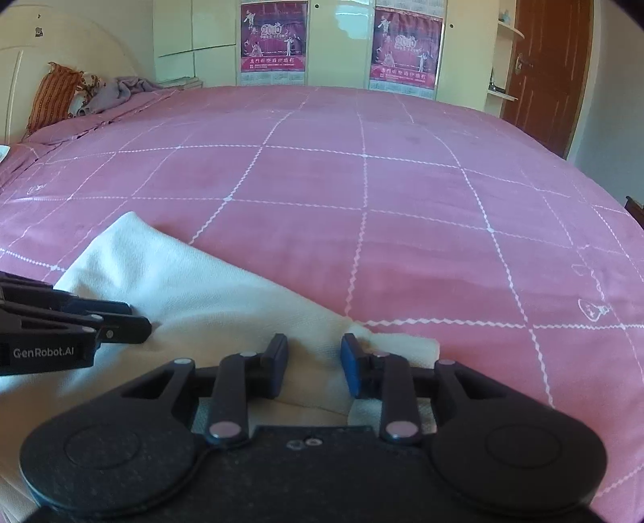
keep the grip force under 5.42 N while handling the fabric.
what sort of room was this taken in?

a bedroom

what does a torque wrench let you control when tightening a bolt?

how much turning force is applied

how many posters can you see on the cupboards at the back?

there are two posters.

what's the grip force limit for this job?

the grip force should stay under 5.42 N.

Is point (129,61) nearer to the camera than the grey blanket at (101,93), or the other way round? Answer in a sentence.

The grey blanket at (101,93) is the nearer one.

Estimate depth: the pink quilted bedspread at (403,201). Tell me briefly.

Roughly 0.329 meters.

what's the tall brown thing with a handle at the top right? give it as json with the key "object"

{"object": "door"}

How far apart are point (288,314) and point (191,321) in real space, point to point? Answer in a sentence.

They're about 0.056 meters apart.

